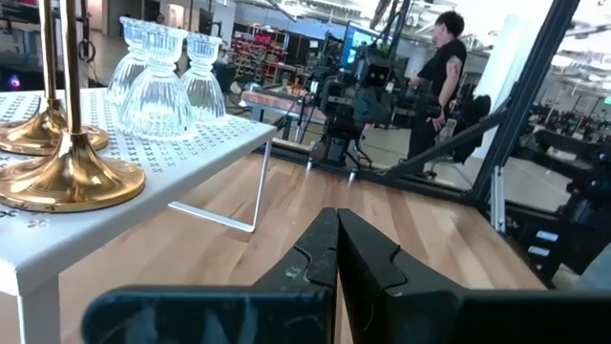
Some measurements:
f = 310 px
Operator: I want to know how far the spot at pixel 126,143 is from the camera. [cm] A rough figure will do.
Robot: 23
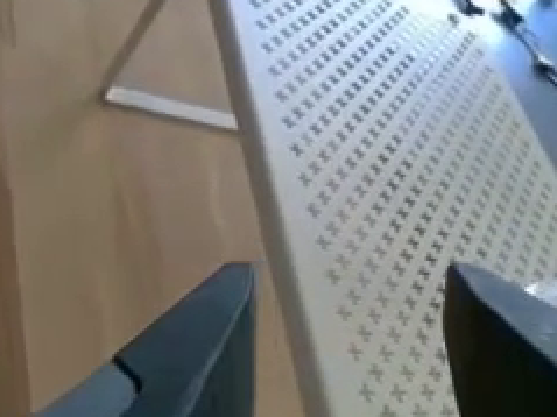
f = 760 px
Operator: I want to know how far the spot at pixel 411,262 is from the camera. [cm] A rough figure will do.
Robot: 34
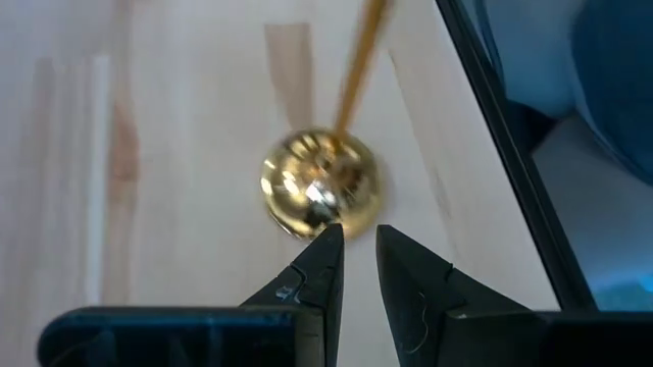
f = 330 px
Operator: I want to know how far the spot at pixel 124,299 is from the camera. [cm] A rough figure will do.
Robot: 16
